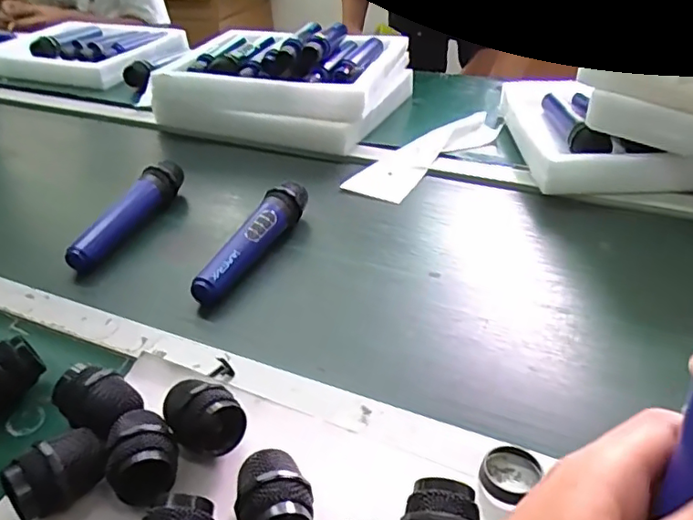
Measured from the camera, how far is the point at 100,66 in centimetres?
109.9

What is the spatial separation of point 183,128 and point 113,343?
51.9 centimetres

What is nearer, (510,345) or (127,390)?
(127,390)

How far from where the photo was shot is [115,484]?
37.6 cm

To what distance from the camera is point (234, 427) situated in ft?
1.359

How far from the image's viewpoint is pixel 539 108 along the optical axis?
886mm

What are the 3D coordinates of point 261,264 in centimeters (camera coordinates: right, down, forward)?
(-9.4, 0.5, 63.2)

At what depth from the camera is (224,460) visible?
41.3cm

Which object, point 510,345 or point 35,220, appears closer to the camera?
point 510,345

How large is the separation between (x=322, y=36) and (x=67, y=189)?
0.921 metres

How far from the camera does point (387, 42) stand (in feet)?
3.353

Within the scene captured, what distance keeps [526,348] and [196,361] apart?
0.297 m

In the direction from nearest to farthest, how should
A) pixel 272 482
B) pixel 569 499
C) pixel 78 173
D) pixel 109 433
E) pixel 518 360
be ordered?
pixel 569 499 < pixel 272 482 < pixel 109 433 < pixel 518 360 < pixel 78 173

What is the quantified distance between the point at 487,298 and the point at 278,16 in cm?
244.3

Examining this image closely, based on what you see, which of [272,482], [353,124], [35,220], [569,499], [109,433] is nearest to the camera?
[569,499]

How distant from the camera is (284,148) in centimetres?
90.9

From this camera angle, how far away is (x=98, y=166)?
1624 mm

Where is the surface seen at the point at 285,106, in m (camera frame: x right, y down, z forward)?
(-0.091, -0.230, 0.855)

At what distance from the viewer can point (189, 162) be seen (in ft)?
3.359

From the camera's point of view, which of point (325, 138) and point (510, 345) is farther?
point (325, 138)

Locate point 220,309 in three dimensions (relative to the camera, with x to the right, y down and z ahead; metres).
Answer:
(-0.128, 0.050, 0.579)

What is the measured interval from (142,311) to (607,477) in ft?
2.228

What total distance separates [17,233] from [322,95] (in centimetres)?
88.2
